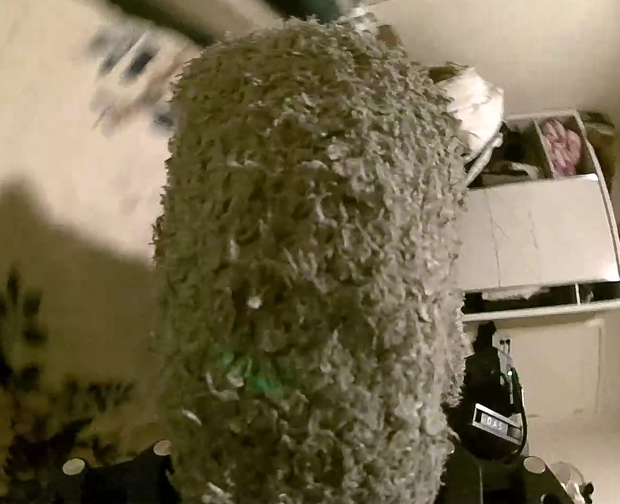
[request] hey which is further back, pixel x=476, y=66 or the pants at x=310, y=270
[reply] pixel x=476, y=66
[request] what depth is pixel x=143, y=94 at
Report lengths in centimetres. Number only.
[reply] 23.8
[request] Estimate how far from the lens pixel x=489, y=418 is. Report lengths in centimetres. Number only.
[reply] 19.1
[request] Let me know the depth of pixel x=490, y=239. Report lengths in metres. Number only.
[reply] 2.207
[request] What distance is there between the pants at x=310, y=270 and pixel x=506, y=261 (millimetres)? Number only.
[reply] 2529
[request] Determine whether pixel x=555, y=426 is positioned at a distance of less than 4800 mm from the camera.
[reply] Yes.
